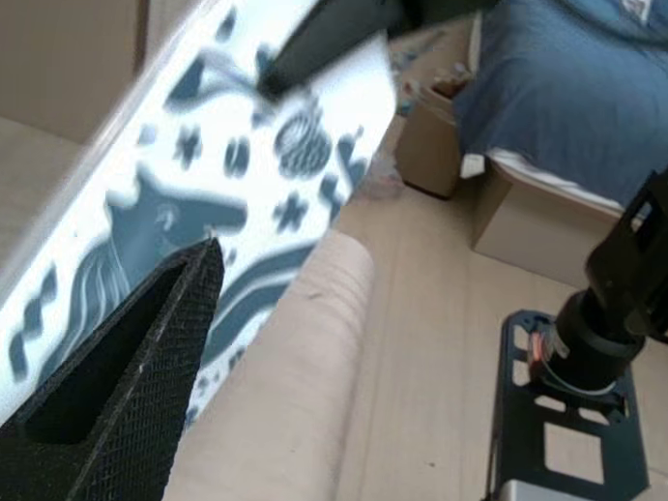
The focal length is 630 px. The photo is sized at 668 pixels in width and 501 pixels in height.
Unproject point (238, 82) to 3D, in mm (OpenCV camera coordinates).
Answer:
(-36, -64, 251)

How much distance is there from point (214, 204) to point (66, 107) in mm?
246

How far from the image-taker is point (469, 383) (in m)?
1.372

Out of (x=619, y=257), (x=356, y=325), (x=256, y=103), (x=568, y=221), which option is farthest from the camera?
(x=568, y=221)

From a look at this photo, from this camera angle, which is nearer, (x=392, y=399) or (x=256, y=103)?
(x=256, y=103)

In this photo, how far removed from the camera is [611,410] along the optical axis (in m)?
0.596

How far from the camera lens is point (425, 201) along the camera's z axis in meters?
1.788

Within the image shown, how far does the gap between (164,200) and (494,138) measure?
1283 mm

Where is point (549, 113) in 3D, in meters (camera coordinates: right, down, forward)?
(0.479, -0.301, 1.360)

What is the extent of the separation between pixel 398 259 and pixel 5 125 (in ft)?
3.975

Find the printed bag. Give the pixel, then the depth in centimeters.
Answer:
(189, 179), 23.8 centimeters

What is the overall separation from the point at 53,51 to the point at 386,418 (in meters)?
1.002

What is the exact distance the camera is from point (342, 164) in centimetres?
29.4

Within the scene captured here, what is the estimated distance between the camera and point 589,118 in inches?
53.20

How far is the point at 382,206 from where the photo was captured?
1721 millimetres

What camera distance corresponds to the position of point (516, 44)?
4.510ft

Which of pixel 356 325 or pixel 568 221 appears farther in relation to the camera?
pixel 568 221

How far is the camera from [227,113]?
248 mm
